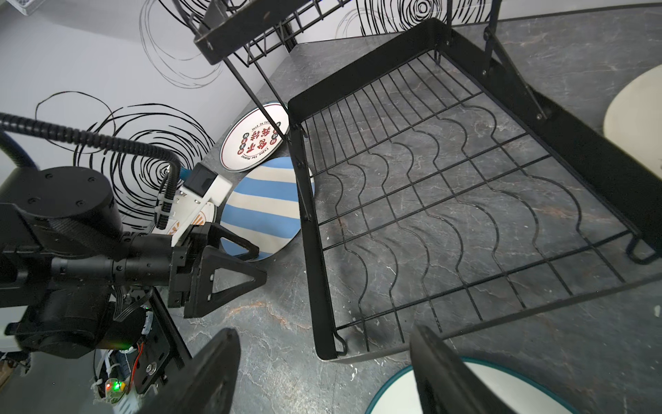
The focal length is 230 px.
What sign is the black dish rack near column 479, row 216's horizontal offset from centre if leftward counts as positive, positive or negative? negative
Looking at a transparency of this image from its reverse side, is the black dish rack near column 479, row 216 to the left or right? left
